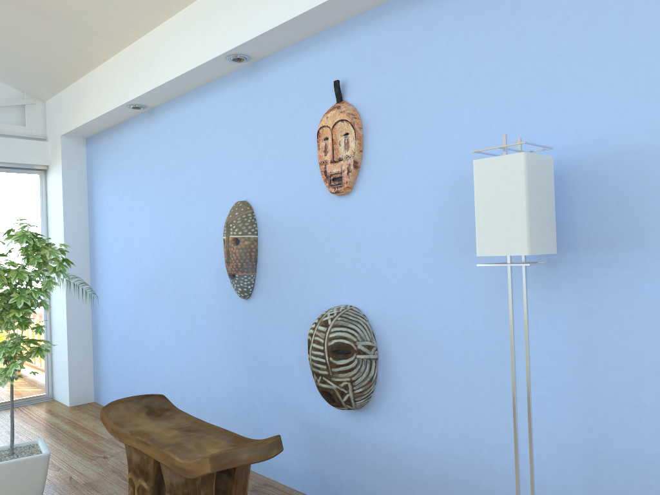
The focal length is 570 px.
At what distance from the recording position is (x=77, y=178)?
186 inches

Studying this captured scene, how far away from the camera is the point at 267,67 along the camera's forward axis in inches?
116

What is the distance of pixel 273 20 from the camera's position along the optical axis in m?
2.58

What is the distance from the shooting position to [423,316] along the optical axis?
7.37 ft

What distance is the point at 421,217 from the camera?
224 cm

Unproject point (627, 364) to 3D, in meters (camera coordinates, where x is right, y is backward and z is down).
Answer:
(0.88, -1.70, 0.35)

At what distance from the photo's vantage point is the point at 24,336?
9.81ft

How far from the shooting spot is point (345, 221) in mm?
2553

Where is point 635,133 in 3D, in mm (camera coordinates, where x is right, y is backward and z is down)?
(892, -1671, -334)

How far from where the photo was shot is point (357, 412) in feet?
8.29

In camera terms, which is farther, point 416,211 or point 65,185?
point 65,185

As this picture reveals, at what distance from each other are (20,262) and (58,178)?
792 mm

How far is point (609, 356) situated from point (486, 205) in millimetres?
592

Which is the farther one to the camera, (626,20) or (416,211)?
(416,211)

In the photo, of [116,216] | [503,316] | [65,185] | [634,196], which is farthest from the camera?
[65,185]

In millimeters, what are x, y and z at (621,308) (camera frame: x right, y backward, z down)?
(870, -1710, 182)

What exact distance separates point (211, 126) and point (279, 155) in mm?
679

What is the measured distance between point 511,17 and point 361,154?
31.7 inches

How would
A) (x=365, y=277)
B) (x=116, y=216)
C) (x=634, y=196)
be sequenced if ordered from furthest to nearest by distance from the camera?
1. (x=116, y=216)
2. (x=365, y=277)
3. (x=634, y=196)

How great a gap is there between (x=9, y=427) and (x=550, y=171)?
411 centimetres

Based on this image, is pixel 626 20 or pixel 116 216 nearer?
pixel 626 20

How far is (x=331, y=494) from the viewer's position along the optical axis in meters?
2.66

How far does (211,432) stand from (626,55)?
2.05m
